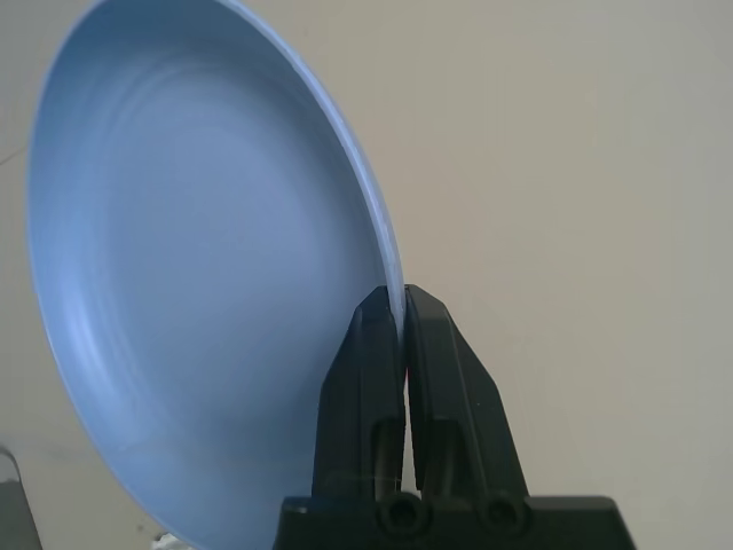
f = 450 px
**Need depth of the pale beige table at x=574, y=229 from the camera.
a: 9.2in
b: 3.6in
c: 5.7in**
a: 9.2in

**Which of these two is further from the camera: the spot at pixel x=85, y=448, the spot at pixel x=603, y=332?
a: the spot at pixel x=85, y=448
b: the spot at pixel x=603, y=332**
a: the spot at pixel x=85, y=448

**how far is it the pale beige table at x=574, y=229 to the spot at pixel x=558, y=378
a: 30.2in
b: 3.1in
c: 14.1in
d: 6.6in**
b: 3.1in

**is the spot at pixel x=566, y=202 closer than 20in to the camera
a: Yes
b: No**
a: Yes

**what is distance between the spot at pixel x=85, y=448 and the spot at pixel x=566, y=202
a: 13.0in
b: 8.2in**
a: 13.0in

**Does the spot at pixel x=606, y=84 lie beyond 18in of the camera?
a: Yes
b: No**
b: No

**Figure out whether the spot at pixel x=633, y=488 or the spot at pixel x=542, y=324 is nearer the camera.
a: the spot at pixel x=542, y=324
b: the spot at pixel x=633, y=488**
b: the spot at pixel x=633, y=488

